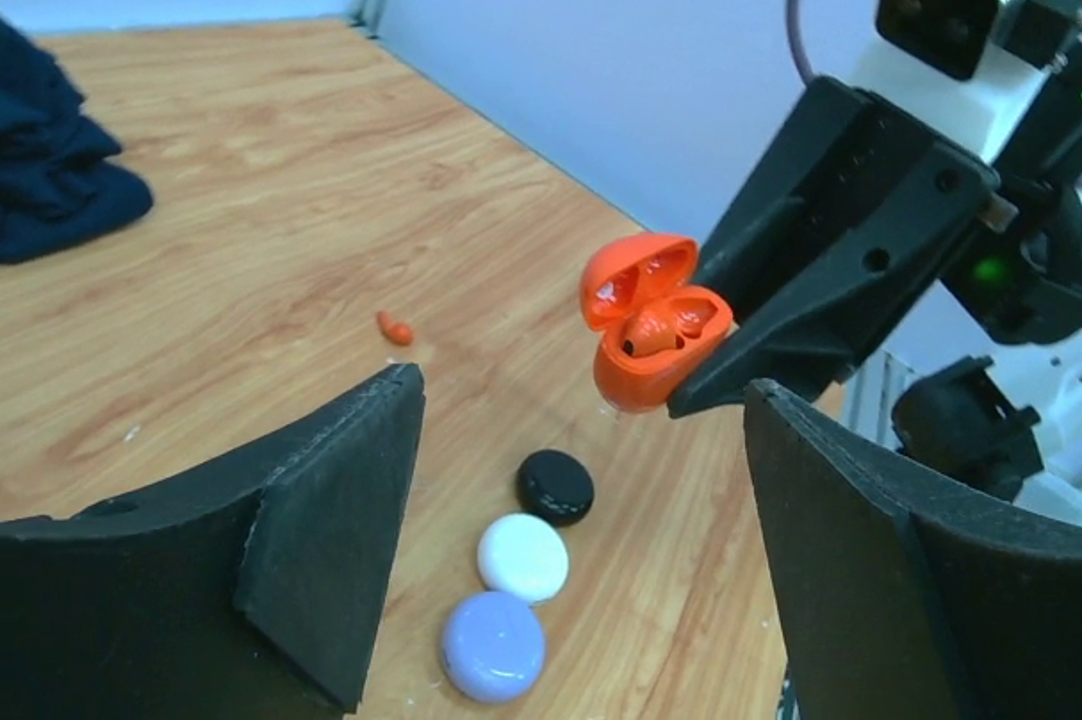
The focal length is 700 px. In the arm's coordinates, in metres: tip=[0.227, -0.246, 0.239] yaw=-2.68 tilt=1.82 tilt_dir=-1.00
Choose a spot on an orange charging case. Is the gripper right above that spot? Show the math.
Orange charging case: at (660, 323)
Going straight down, the gripper lands: below the image
Offset right in the image ≈ 0.028 m
Offset up in the image ≈ 0.047 m
Image right, in the arm's axes = (cos(yaw), sin(yaw)) = (cos(-2.68), sin(-2.68)) = (-0.895, -0.445)
Image up, in the arm's axes = (-sin(yaw), cos(yaw)) = (0.445, -0.895)
Move = offset right × image right + offset up × image up = 0.028 × (-0.895, -0.445) + 0.047 × (0.445, -0.895) = (-0.004, -0.055) m
New position = tip + move = (0.227, -0.246) + (-0.004, -0.055) = (0.223, -0.301) m
Length of the move = √((-0.004)² + (-0.055)²) = 0.055 m
Lined up (within 0.02 m)? 0.055 ≥ 0.02, so no
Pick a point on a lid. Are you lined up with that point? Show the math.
Lid: at (635, 270)
Going straight down, the gripper lands: below the image
Offset right in the image ≈ 0.018 m
Offset up in the image ≈ 0.060 m
Image right, in the arm's axes = (cos(yaw), sin(yaw)) = (cos(-2.68), sin(-2.68)) = (-0.895, -0.445)
Image up, in the arm's axes = (-sin(yaw), cos(yaw)) = (0.445, -0.895)
Move = offset right × image right + offset up × image up = 0.018 × (-0.895, -0.445) + 0.060 × (0.445, -0.895) = (0.011, -0.062) m
New position = tip + move = (0.227, -0.246) + (0.011, -0.062) = (0.238, -0.308) m
Length of the move = √(0.011² + (-0.062)²) = 0.063 m
Lined up (within 0.02 m)? 0.063 ≥ 0.02, so no
